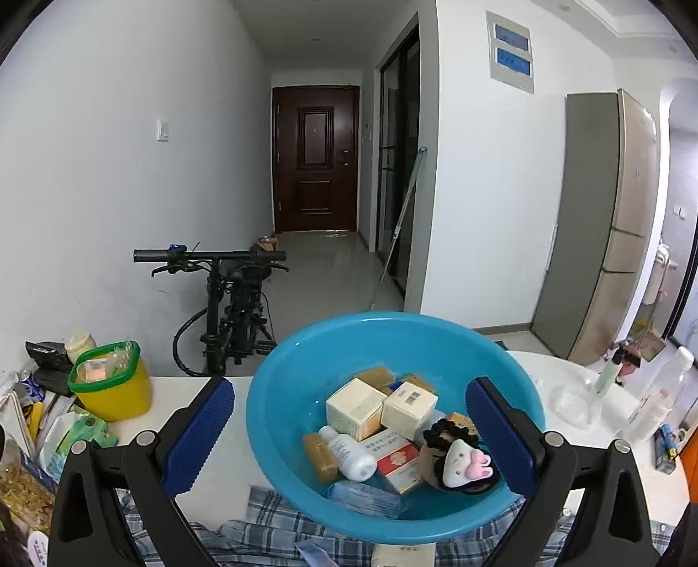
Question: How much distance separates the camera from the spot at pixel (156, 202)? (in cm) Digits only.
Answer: 92.0

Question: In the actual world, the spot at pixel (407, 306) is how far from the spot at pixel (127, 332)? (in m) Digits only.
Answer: 1.637

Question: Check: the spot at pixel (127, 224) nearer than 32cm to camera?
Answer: no

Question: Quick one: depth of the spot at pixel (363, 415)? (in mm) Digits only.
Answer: 302

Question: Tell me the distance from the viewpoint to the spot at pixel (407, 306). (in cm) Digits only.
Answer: 188.6

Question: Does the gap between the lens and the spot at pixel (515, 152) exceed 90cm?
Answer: yes

